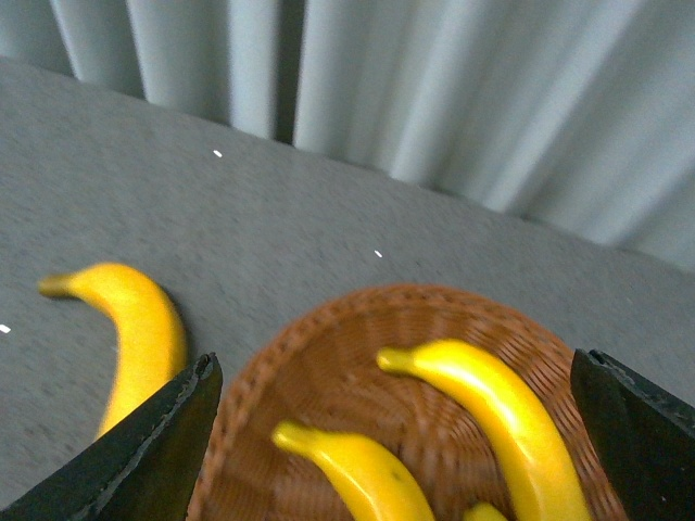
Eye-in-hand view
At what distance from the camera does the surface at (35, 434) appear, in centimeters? Roughly 25.6 centimeters from the viewpoint.
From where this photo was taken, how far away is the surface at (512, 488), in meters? It's about 0.256 meters away.
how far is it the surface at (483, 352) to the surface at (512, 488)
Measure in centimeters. That's roughly 8.4 centimeters.
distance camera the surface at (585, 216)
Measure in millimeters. 490 millimeters from the camera.
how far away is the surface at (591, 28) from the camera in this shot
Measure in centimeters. Estimated at 34.3 centimeters.
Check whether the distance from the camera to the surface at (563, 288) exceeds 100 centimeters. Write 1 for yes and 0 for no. 0
